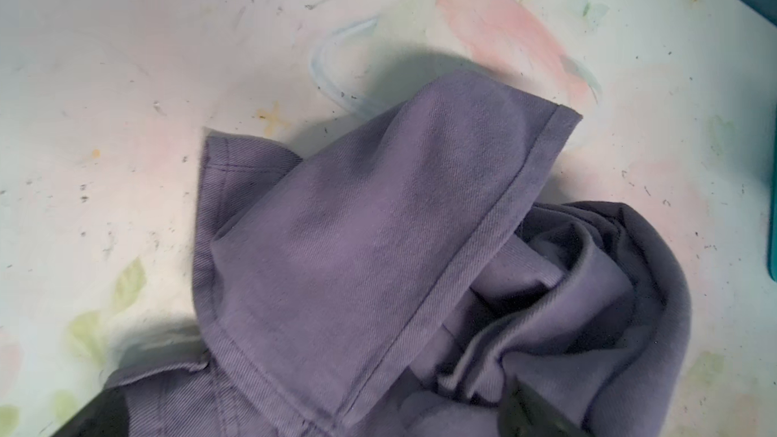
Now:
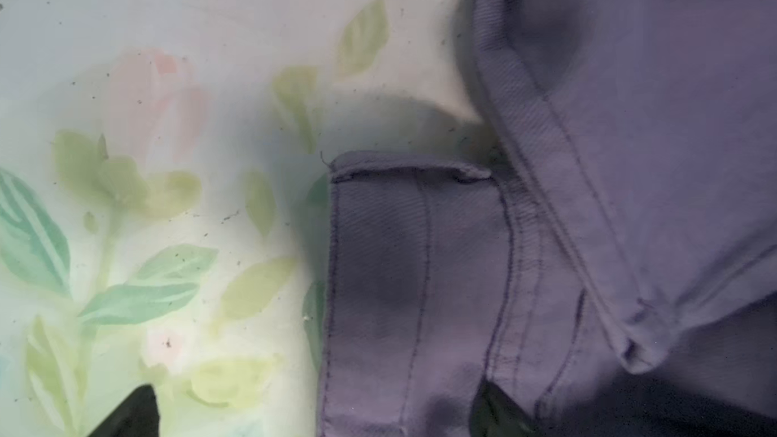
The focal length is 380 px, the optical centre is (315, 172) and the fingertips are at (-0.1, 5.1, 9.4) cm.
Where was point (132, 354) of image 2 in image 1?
out of view
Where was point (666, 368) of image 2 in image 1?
out of view
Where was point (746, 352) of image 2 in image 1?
[386, 426]
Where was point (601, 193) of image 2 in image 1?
[259, 368]
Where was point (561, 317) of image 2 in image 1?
out of view
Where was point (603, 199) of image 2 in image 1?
[262, 370]
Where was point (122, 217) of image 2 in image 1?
out of view
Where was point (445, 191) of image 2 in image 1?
[177, 384]
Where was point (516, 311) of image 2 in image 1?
out of view
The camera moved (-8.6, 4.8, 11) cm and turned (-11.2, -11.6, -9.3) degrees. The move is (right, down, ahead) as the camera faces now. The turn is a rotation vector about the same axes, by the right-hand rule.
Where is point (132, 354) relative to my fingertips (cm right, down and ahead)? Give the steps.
In image 1: out of view, so can't triangulate
Estimated depth ≈ 15.1 cm
Right of the camera ≈ -7.3 cm
Down from the camera ≈ 6.7 cm
From the fingertips = (right, down, depth) − fingertips = (-7.3, 6.7, 15.1) − (-0.1, 5.1, 9.4) = (-7.2, 1.6, 5.7) cm
Between the fingers? no
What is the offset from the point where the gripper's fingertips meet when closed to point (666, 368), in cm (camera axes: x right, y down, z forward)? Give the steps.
In image 1: out of view, so can't triangulate
Estimated depth ≈ 14.1 cm
Right of the camera ≈ 13.1 cm
Down from the camera ≈ 6.8 cm
From the fingertips = (right, down, depth) − fingertips = (13.1, 6.8, 14.1) − (-0.1, 5.1, 9.4) = (13.2, 1.7, 4.7) cm
Between the fingers? no
